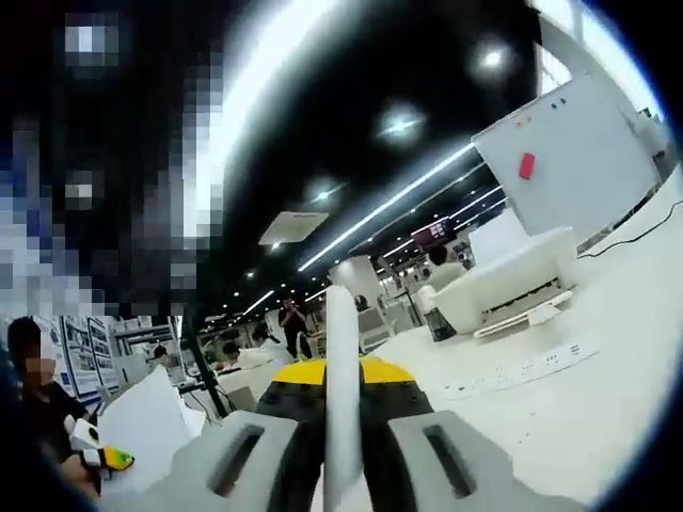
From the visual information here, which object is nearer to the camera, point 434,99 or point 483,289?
point 483,289

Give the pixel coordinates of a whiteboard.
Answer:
(576, 160)

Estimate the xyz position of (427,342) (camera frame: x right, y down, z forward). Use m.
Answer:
(0.271, 0.268, 0.647)

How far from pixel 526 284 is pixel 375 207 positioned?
3765mm

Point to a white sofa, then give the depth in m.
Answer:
[512,277], 0.429 m

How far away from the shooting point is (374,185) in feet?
11.298

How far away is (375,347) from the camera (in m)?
2.787

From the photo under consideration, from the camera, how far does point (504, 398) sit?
0.629 feet

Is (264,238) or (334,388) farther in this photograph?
(264,238)

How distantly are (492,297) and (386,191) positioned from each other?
11.516 ft

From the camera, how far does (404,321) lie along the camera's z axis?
3332 millimetres

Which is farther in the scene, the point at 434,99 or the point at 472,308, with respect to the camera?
the point at 434,99

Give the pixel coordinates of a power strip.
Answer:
(534,368)

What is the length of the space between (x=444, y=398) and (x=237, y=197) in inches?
113.83

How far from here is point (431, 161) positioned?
3330 mm

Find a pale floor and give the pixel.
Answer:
(598,395)

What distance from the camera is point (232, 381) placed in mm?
1445

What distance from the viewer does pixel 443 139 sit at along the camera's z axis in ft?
9.514

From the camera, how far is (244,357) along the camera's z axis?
1.754 meters

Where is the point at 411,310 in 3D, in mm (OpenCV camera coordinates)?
(1117, 842, 3468)

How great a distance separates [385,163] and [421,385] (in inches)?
125.73
